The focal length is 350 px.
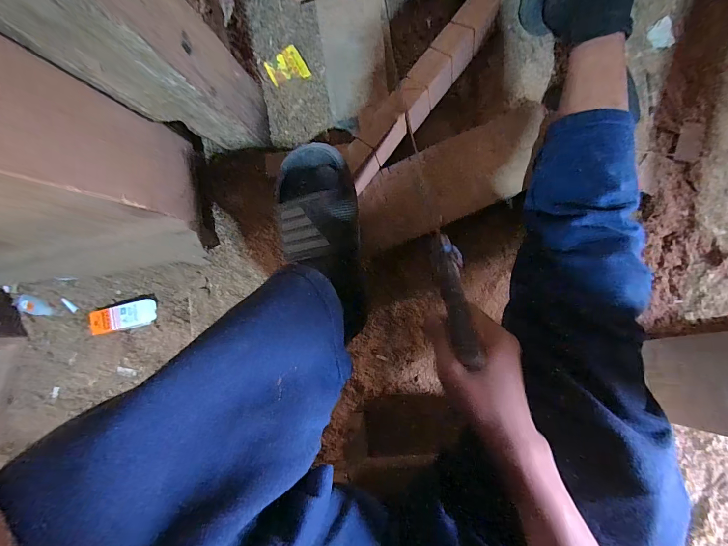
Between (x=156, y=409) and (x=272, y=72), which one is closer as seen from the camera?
(x=156, y=409)

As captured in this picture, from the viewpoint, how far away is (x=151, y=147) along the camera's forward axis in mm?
486

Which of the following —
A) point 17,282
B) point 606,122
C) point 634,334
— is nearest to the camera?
point 634,334

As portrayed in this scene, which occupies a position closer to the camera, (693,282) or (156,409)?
(156,409)

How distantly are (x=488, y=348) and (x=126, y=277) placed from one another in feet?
2.05

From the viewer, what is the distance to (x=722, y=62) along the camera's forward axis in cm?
50.5

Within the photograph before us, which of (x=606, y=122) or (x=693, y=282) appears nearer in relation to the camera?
(x=606, y=122)

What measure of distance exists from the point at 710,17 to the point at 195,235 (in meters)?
0.81

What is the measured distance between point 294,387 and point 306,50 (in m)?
0.54

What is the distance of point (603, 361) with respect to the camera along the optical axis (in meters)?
0.33

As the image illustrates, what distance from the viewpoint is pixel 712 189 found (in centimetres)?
51.9

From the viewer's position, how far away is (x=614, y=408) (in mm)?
320

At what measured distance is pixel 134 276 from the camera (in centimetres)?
62.1

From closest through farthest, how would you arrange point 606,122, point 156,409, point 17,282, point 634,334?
point 156,409 < point 634,334 < point 606,122 < point 17,282

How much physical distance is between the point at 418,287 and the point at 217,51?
430 millimetres

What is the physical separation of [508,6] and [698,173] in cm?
37.5

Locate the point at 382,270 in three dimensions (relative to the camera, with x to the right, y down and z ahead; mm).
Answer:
(29, -4, 560)

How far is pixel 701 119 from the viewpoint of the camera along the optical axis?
51.7 centimetres

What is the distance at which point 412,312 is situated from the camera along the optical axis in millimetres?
576

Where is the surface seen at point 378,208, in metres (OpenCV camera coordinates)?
(0.021, -0.098, 0.535)

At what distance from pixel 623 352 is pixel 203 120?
1.848 feet

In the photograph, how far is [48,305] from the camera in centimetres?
65.9

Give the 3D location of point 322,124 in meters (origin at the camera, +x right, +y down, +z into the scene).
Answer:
(-0.068, -0.240, 0.566)
